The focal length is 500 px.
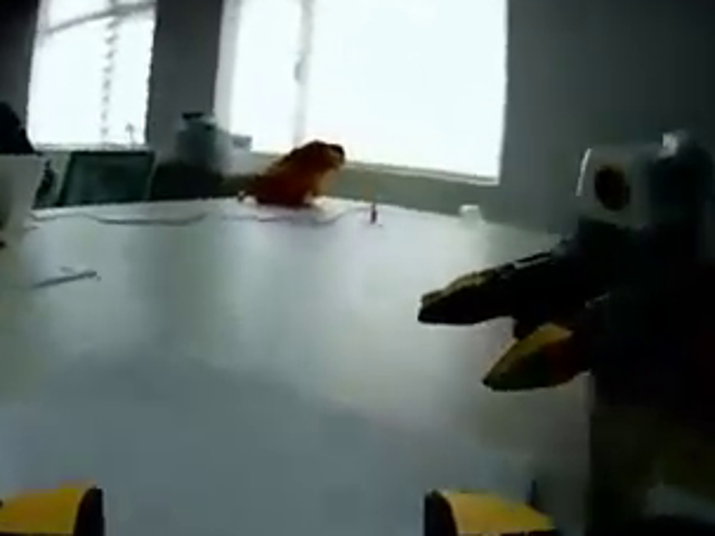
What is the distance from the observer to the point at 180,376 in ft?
1.10

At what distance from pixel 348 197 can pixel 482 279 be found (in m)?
2.41

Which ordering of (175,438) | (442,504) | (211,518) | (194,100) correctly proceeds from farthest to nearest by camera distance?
(194,100) > (175,438) > (211,518) > (442,504)

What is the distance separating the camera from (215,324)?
0.46 meters

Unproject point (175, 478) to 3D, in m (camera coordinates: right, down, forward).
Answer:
(-0.087, 0.107, 0.222)

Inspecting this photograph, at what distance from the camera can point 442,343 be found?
0.49 m

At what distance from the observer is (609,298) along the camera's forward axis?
0.829 ft

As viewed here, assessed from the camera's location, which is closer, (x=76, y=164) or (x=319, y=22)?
(x=76, y=164)

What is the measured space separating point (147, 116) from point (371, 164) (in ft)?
5.39

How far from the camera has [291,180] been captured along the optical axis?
1.72 m

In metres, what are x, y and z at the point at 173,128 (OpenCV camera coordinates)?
(-1.175, -0.918, 3.001)

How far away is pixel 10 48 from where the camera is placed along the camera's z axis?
369.6 cm

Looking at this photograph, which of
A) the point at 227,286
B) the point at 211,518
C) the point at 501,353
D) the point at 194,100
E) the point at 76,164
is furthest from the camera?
the point at 194,100

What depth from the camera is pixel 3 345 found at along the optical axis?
323mm

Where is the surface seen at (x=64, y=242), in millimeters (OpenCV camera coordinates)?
(-475, -43, 714)

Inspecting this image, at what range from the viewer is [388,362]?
0.43 m

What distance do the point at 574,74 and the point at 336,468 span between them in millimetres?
2340

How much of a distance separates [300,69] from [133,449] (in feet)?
8.94

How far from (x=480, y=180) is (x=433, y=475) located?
224.3cm

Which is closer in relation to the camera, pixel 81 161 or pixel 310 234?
pixel 310 234

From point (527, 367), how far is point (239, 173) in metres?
2.52

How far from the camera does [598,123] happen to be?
207.4 centimetres

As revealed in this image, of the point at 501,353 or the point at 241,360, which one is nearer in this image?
the point at 241,360
